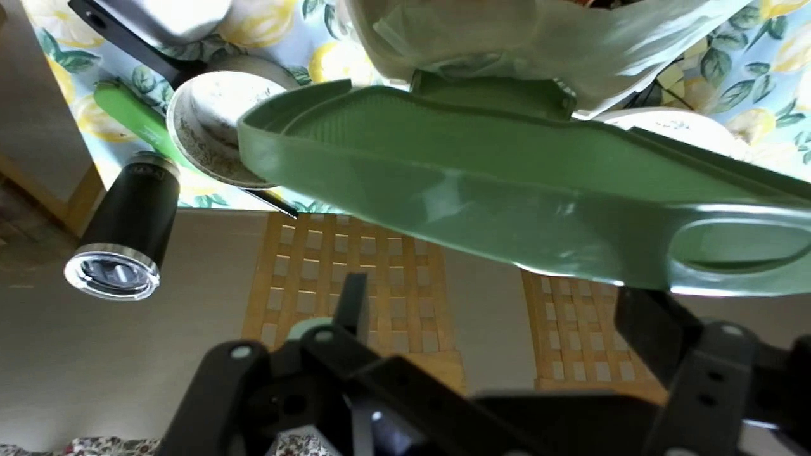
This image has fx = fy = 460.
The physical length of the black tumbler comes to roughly 7.4 in.
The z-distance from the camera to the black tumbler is 21.7 in.
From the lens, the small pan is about 22.8 in away.
